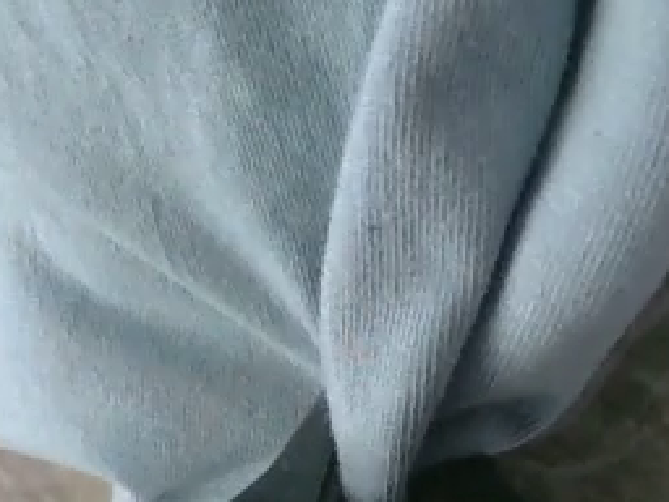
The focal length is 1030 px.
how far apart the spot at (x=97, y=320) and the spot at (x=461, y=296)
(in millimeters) 74 mm.
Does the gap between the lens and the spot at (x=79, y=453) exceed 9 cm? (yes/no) Yes.
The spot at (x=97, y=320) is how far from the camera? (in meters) 0.159 m.
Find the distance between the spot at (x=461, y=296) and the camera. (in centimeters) 10.3 cm.
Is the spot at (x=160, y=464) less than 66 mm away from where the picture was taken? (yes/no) No.
